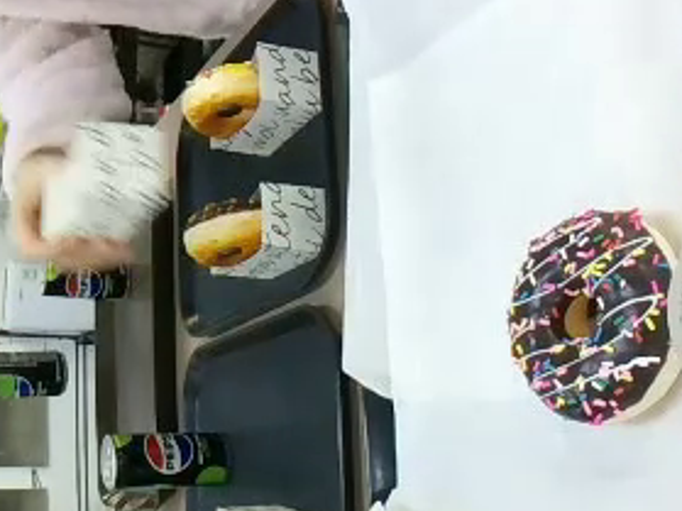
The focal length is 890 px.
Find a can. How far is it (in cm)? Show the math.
Location: (165, 458)
Opposite edges: (100, 465), (227, 457)
Span in pixels = √((227 − 100)² + (465 − 457)²) = 127 px
Physical span ≈ 11.1 cm
Distance = focal length × physical span / span in pixels = 890 × 11.1 / 127 = 77.8 cm
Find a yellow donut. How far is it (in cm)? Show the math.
Location: (223, 94)
Opposite edges: (221, 67), (221, 138)
Span in pixels = 138 − 67 = 71 px
Physical span ≈ 5.7 cm
Distance = focal length × physical span / span in pixels = 890 × 5.7 / 71 = 71.5 cm
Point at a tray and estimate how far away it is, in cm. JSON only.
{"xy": [267, 387], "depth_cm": 70.1}
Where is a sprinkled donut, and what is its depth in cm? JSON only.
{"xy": [587, 306], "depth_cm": 34.9}
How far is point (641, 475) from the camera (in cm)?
35.0
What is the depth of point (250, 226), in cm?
66.4
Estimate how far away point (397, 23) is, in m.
0.532
